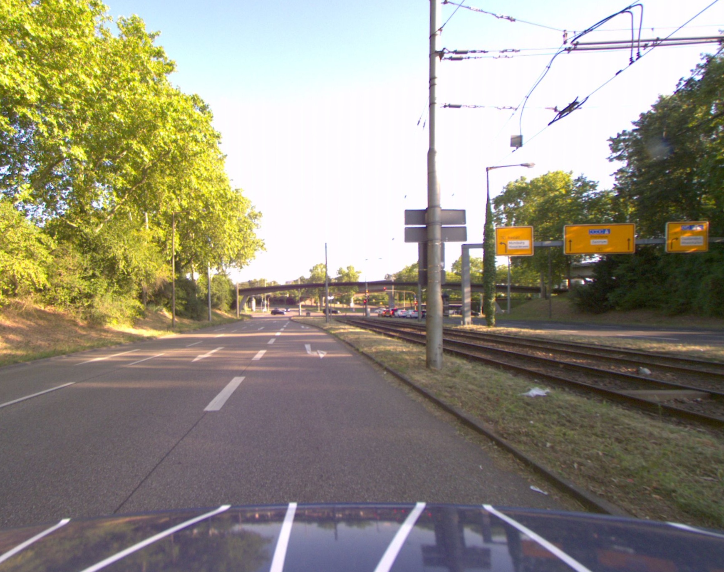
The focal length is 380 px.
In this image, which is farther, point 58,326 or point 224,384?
point 58,326

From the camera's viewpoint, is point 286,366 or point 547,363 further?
point 547,363

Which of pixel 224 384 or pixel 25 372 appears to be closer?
pixel 224 384

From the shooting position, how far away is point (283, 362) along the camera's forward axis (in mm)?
11529

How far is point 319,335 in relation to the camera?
22.6 metres

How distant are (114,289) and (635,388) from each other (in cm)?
2653

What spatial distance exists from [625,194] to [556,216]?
7.18m

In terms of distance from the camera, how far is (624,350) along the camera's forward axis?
14.2 metres

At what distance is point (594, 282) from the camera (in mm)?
44960

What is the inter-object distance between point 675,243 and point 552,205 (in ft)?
71.3

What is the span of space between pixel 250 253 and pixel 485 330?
157 ft

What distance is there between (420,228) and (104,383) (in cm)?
834

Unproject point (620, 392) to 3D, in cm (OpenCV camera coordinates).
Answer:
(474, 206, 812)

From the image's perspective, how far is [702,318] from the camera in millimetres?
34039

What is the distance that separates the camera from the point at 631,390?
8255 mm

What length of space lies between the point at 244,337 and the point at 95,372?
1285cm

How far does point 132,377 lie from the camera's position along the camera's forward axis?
8929 mm

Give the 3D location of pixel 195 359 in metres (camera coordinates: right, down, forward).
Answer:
(-5.96, 2.59, 12.42)

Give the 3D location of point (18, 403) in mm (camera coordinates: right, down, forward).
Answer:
(-6709, 2279, 6137)

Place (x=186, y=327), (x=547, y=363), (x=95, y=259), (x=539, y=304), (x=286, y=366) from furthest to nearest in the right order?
1. (x=539, y=304)
2. (x=186, y=327)
3. (x=95, y=259)
4. (x=547, y=363)
5. (x=286, y=366)

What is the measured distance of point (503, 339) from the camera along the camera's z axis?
780 inches

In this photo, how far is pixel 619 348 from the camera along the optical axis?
14.6 metres

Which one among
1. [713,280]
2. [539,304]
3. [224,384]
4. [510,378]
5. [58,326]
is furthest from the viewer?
[539,304]
